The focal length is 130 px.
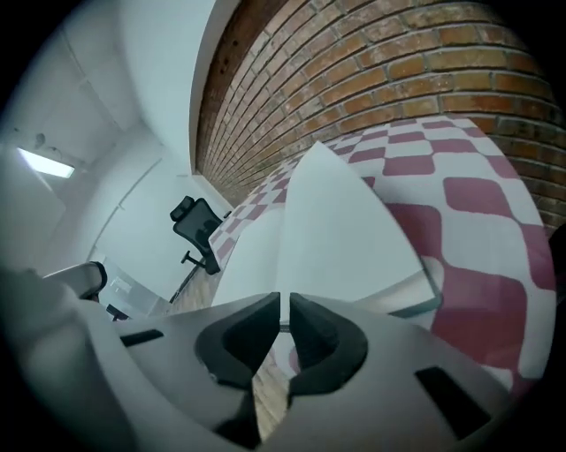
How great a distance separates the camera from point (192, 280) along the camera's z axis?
8.285ft

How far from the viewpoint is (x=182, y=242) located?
2.437 m

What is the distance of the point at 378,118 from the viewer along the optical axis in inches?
12.30

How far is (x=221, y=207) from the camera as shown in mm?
2737

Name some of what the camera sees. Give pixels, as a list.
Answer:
- notebook (337, 221)

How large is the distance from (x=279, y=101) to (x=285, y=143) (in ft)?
0.706

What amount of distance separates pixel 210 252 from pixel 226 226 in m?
1.184

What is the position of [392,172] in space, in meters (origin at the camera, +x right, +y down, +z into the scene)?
(0.173, -0.086, 0.171)

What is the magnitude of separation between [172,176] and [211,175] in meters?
1.078

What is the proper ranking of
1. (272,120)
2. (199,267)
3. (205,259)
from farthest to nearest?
(199,267) → (205,259) → (272,120)

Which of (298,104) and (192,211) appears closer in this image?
(298,104)

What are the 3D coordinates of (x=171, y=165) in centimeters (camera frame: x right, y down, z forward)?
(-224.7, -121.5, 206.9)

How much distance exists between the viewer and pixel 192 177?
2330mm

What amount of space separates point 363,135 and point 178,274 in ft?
11.803

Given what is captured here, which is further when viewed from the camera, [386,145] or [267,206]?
[267,206]

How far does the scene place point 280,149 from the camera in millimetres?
708

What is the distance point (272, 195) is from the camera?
41.6cm

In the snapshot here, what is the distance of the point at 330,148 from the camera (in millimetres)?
425
